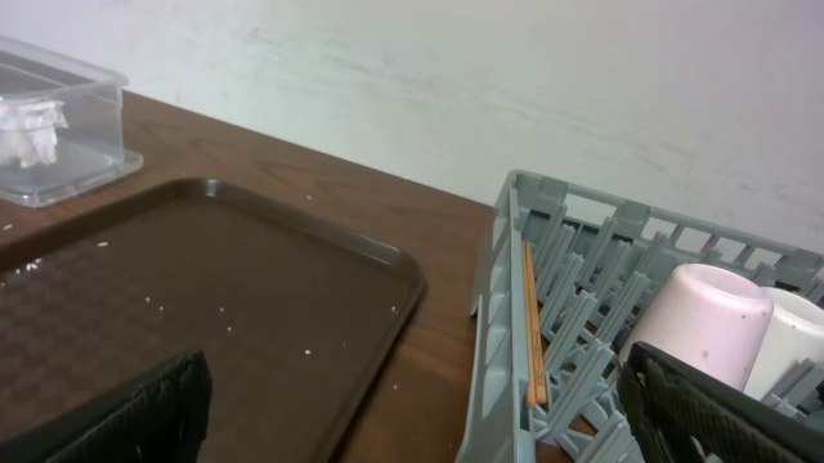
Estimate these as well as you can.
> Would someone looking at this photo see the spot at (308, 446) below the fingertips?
Yes.
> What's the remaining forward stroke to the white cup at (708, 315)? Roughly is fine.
0.14 metres.
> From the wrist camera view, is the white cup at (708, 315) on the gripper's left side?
No.
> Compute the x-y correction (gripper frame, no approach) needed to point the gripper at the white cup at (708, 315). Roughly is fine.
0.19 metres to the right / 0.08 metres down.
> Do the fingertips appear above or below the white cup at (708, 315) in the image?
Below.
